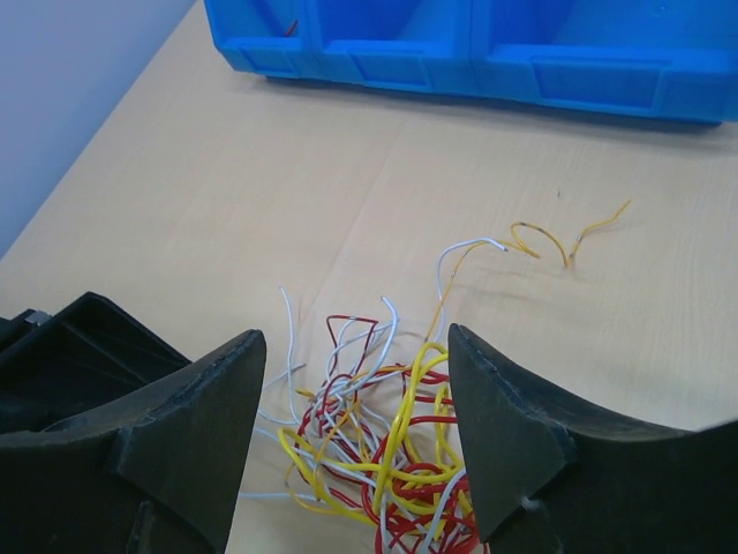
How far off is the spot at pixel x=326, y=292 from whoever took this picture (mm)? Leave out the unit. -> 321
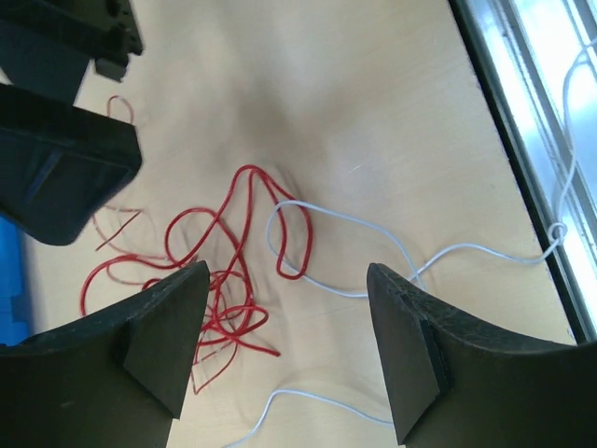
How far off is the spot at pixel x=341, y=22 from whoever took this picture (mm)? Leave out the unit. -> 225
